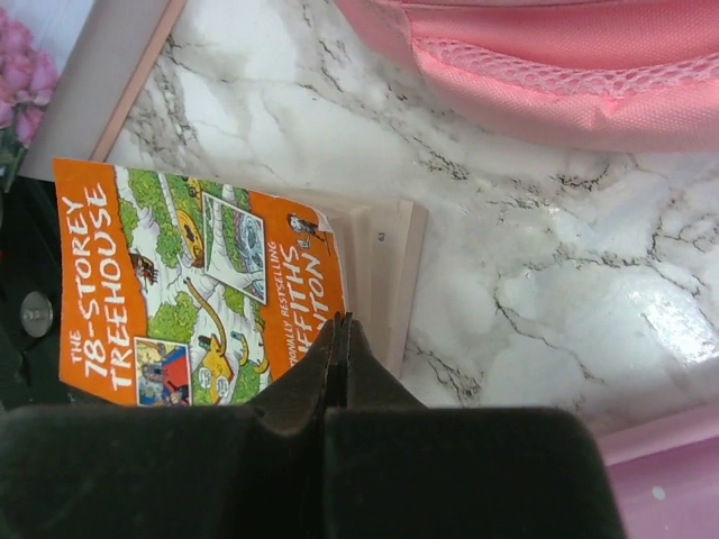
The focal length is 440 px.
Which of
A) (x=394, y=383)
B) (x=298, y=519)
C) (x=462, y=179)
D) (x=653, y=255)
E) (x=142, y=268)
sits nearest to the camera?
(x=298, y=519)

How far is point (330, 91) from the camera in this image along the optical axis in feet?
0.71

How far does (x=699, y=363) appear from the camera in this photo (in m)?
0.16

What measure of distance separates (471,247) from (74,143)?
233 mm

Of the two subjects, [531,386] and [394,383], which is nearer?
[394,383]

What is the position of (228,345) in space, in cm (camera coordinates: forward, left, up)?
(20.3, 6.2, -3.4)

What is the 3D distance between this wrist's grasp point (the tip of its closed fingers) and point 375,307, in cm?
4.7

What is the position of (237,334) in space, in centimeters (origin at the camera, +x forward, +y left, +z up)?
(19.9, 5.6, -2.8)

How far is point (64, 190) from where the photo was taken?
0.745ft

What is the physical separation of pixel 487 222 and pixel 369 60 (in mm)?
96

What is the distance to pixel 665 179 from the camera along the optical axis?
0.547 feet

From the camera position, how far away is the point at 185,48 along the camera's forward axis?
0.816 ft

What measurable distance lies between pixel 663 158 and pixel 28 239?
1.172 ft

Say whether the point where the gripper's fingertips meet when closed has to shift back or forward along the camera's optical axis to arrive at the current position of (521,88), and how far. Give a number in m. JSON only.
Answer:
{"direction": "back", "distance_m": 0.031}

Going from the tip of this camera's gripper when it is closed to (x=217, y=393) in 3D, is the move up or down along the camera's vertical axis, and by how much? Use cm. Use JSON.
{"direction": "down", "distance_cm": 3.9}

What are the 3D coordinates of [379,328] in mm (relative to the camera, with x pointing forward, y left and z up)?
(195, -7, -25)

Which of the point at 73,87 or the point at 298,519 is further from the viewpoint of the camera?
the point at 73,87

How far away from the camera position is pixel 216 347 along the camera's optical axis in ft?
0.68

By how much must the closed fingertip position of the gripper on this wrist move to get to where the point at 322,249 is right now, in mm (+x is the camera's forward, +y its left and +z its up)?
(18, 9, 28)

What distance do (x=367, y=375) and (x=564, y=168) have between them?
13.4 cm

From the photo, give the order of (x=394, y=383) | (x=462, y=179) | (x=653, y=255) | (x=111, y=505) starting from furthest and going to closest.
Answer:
(x=462, y=179) > (x=653, y=255) > (x=394, y=383) > (x=111, y=505)

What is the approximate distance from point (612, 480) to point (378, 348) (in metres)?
0.10

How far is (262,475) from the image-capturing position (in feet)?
0.15

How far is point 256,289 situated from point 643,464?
15.3 centimetres

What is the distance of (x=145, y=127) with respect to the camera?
0.26 m

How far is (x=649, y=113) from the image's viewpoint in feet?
0.35

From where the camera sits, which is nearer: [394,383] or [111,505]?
[111,505]
